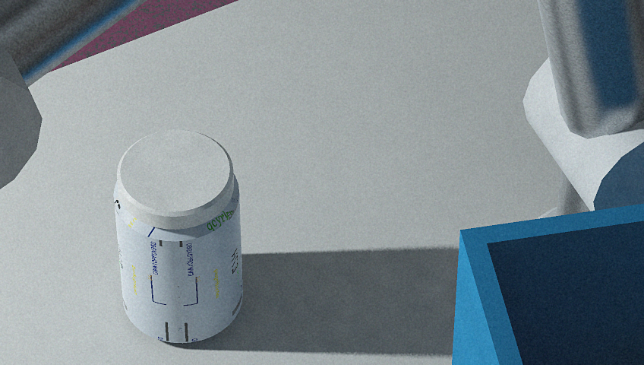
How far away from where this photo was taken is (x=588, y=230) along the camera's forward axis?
1321 mm

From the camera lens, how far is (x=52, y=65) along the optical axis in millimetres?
1077

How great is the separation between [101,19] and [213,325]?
1.606 feet

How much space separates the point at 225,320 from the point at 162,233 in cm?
9.6

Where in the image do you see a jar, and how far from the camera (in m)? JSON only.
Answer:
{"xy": [178, 236], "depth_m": 1.475}

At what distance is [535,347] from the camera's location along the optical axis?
138.6 centimetres

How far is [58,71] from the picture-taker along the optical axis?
5.579 ft

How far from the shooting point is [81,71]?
5.579 ft

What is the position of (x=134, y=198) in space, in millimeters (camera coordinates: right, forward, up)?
(-105, 1470, -9)

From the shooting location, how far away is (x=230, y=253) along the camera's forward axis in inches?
59.44

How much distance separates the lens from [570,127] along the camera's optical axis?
1.436m

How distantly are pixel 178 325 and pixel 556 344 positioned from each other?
254mm

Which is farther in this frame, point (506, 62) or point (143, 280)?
point (506, 62)

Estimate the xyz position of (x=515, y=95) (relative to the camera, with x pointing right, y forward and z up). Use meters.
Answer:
(0.125, 1.687, 0.056)

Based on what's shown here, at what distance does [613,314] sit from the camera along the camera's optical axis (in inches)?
54.22

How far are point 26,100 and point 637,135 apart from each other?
47.0cm

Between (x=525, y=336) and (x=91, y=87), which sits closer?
(x=525, y=336)

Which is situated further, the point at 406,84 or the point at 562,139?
the point at 406,84
